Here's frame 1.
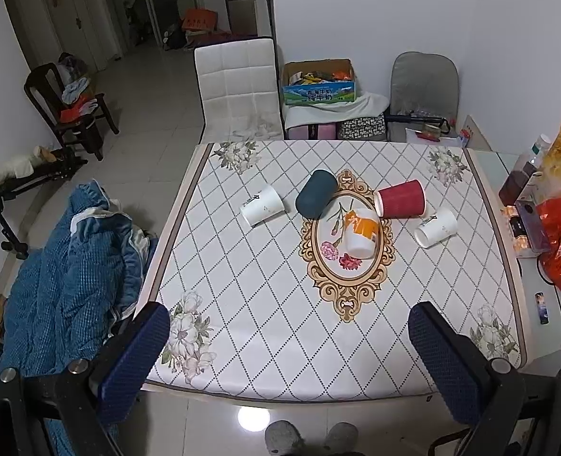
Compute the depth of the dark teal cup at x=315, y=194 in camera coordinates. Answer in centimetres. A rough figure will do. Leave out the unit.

67

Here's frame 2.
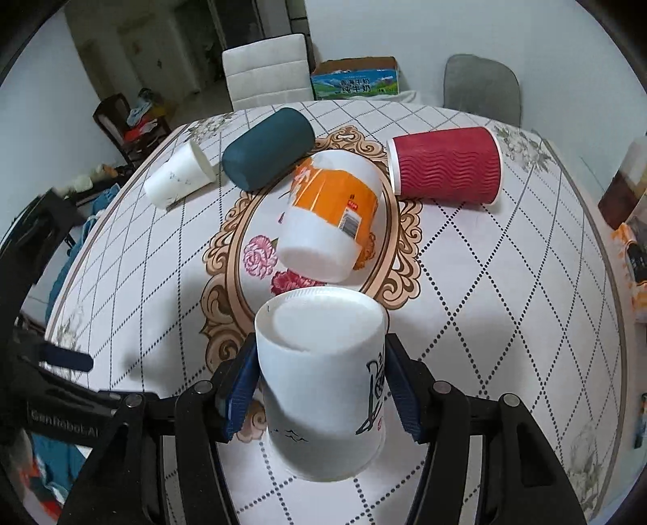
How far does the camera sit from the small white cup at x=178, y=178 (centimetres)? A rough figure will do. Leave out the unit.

28

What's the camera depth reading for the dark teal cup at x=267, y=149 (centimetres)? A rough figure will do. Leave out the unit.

26

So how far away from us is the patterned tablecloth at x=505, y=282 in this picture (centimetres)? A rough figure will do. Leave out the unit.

20

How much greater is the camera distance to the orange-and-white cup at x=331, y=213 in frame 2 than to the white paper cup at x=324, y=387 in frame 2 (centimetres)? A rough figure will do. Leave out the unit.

10

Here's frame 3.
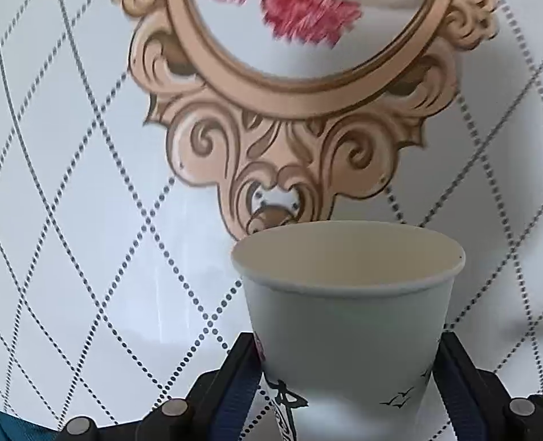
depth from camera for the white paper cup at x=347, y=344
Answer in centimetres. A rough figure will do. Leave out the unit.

8

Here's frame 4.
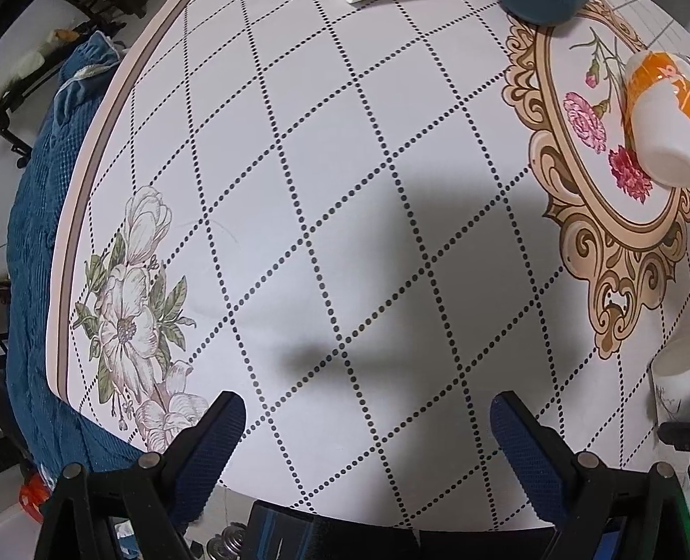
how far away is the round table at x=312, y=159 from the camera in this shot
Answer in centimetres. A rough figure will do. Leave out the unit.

20

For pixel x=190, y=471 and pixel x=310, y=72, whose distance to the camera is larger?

pixel x=310, y=72

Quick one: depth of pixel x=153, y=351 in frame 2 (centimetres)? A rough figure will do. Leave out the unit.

20

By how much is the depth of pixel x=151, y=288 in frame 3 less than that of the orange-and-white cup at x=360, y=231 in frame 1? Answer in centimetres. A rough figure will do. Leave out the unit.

37

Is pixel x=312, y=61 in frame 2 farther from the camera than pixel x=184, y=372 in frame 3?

yes

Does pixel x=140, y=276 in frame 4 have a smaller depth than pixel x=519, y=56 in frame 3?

no

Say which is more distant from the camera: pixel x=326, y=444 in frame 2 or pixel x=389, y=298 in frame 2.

pixel x=389, y=298 in frame 2

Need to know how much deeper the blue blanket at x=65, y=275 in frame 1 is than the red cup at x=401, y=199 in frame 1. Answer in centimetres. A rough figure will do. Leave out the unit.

27

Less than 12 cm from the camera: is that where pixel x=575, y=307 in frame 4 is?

no

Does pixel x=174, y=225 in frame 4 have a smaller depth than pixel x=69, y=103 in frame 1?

yes

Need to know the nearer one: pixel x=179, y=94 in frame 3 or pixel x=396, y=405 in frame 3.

pixel x=396, y=405 in frame 3

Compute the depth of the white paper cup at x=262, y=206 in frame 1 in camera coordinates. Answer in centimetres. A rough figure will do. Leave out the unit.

67

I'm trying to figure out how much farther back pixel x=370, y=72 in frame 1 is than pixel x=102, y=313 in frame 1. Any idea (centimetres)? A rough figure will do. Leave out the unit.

44

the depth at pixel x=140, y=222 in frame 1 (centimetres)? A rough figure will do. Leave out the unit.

168

